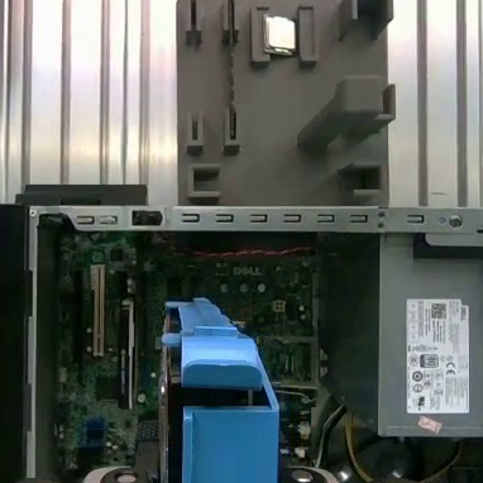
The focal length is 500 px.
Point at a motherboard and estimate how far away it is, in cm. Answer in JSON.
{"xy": [247, 286], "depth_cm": 47.6}
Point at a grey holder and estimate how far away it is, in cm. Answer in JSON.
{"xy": [290, 82], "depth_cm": 49.5}
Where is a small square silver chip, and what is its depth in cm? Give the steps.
Location: (281, 33)
Edge pixels: (280, 17), (280, 55)
Apparent span = 55 - 17 = 38 px
True span ≈ 3.7 cm
Distance = focal length × true span / apparent span = 500 × 3.7 / 38 = 48.7 cm
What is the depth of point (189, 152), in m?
0.49
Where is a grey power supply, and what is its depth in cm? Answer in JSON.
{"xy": [434, 334], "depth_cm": 33.9}
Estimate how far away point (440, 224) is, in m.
0.33
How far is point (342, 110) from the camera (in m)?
0.36
